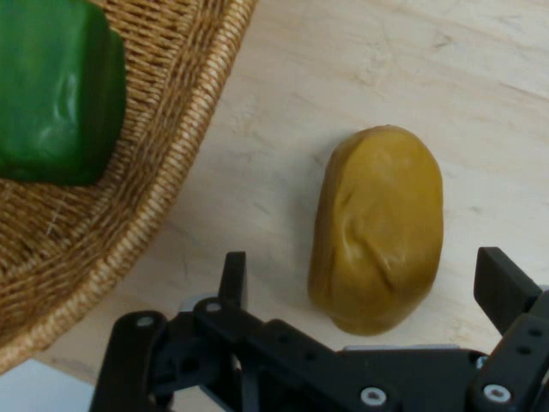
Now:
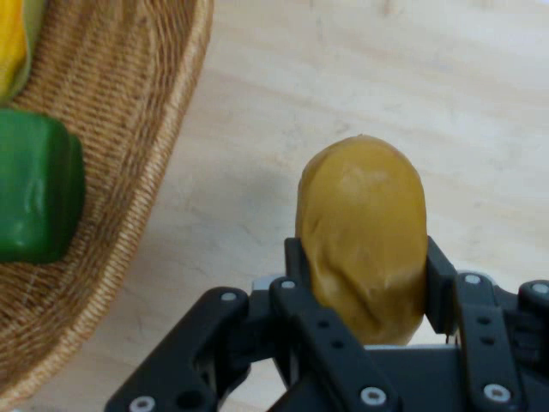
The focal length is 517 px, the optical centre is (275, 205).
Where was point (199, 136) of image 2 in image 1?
[264, 46]
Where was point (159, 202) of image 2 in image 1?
[214, 122]
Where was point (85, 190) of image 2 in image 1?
[126, 102]
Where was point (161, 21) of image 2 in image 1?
out of view
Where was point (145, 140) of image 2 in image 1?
[200, 45]
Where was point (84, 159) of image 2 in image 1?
[126, 66]
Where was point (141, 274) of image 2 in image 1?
[189, 208]
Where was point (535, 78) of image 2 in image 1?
out of view
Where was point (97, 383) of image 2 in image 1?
hidden
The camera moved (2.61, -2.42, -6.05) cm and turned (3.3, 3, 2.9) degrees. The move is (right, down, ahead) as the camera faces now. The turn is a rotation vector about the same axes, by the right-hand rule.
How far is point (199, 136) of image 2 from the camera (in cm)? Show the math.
In image 1: (264, 46)
Lens distortion: small
Without the rotation = (264, 46) rotated by (-3.3, -3, -2.9) degrees = (230, 79)
Shift in y = 79 - 136 = -57 px
Pixels from centre = 79 - 205 = -126 px
Depth = (focal length * move down - pixels from centre * move ahead) / shift = (517 * (-2.42) - (-126) * (-6.05)) / (-57) = (-1251.14 - 762.3) / (-57) = -2013.44 / (-57) = 35.3 cm
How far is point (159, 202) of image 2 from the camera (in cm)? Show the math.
In image 1: (214, 122)
Lens distortion: small
Without the rotation = (214, 122) rotated by (-3.3, -3, -2.9) degrees = (184, 156)
Shift in y = 156 - 202 = -46 px
Pixels from centre = 156 - 205 = -49 px
Depth = (focal length * move down - pixels from centre * move ahead) / shift = (517 * (-2.42) - (-49) * (-6.05)) / (-46) = (-1251.14 - 296.45) / (-46) = -1547.59 / (-46) = 33.6 cm
